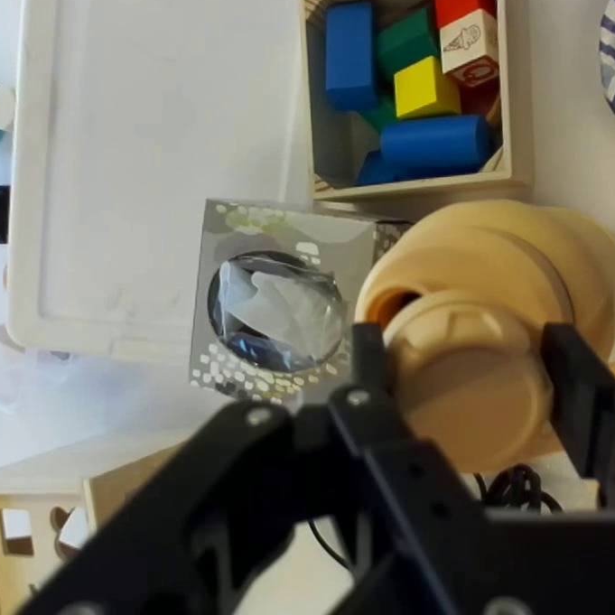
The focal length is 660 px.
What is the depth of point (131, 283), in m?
0.492
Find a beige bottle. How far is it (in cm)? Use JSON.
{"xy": [505, 265], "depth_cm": 18.2}
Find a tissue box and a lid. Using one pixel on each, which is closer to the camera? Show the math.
Tissue box: at (288, 256), depth ≈ 36.6 cm
Lid: at (473, 387), depth ≈ 16.0 cm
Depths: 16.0 < 36.6
Answer: lid
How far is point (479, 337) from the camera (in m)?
0.159
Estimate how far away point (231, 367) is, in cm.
39.0
